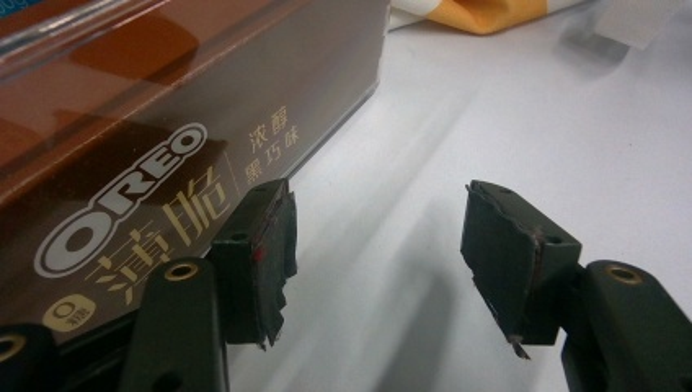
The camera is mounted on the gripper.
(1) Compute the depth of the point at <196, 89> in camera coordinates. In millimetres, please.
Solution: 76 mm.
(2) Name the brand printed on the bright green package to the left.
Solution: The package is brown, not green; it says OREO.
(3) In this picture, how far from the camera is the point at <503, 111>, in millimetres?
Solution: 158 mm.
(4) How far into the scene is the Oreo box near <164, 123>, counting from the camera, in millimetres?
Solution: 72 mm.
(5) i need the depth for the point at <493, 342>
In millimetres, please.
Solution: 104 mm.
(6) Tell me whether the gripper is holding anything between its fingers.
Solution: No, there is nothing between the gripper's fingers.
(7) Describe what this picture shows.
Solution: An open black two-fingered gripper is over a white surface, next to a brown package with a clear plastic cover and Chinese lettering, with part of a yellow and white item behind.
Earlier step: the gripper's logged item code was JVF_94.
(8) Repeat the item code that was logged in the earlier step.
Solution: The logged item code was JVF_94.
